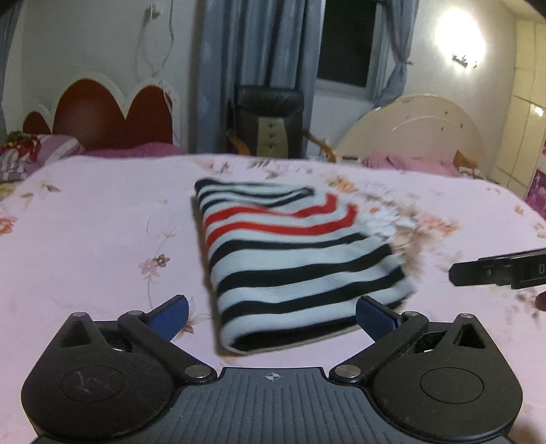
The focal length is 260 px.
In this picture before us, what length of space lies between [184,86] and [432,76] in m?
1.975

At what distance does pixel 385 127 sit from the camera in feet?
5.775

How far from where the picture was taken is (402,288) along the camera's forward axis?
10.33 inches

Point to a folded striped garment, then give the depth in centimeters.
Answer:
[290,259], 27.4 centimeters

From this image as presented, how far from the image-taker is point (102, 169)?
1.547 feet

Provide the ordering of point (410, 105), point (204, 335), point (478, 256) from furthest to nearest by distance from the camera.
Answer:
point (410, 105) > point (478, 256) > point (204, 335)

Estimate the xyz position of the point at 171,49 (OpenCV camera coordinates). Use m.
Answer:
(-0.654, -1.201, 1.218)

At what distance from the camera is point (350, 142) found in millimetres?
1813

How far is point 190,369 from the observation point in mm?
63

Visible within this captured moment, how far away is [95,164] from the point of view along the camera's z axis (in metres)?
0.484

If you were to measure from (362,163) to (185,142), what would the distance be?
51.74 inches

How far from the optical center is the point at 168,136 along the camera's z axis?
59.21 inches

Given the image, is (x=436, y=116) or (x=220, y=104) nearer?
(x=220, y=104)

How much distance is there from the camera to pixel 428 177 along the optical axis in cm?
70.9

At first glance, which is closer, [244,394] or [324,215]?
[244,394]

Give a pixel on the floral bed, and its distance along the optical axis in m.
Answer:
[102, 222], 0.336 m

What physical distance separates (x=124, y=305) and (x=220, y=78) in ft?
5.019

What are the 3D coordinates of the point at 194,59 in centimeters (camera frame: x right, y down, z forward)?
(-50.8, -113.6, 129.8)

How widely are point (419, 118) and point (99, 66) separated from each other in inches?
96.92
